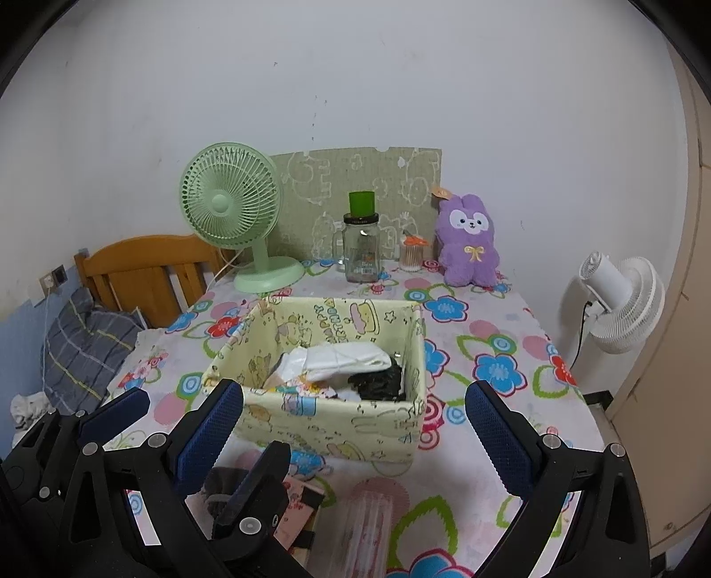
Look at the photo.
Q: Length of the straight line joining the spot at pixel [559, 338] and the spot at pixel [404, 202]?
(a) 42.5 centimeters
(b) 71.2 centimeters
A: (b) 71.2 centimeters
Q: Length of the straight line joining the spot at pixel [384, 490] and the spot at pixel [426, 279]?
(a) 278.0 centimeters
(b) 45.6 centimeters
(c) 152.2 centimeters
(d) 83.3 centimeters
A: (b) 45.6 centimeters
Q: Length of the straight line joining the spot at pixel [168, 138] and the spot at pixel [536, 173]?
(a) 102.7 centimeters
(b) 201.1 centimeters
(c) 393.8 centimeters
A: (a) 102.7 centimeters
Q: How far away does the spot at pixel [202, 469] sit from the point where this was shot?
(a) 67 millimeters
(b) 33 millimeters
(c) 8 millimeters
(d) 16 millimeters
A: (a) 67 millimeters
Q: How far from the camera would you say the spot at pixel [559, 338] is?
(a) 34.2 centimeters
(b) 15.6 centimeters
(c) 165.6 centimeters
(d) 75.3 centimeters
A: (d) 75.3 centimeters
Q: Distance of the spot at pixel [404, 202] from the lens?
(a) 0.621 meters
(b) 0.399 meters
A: (a) 0.621 meters
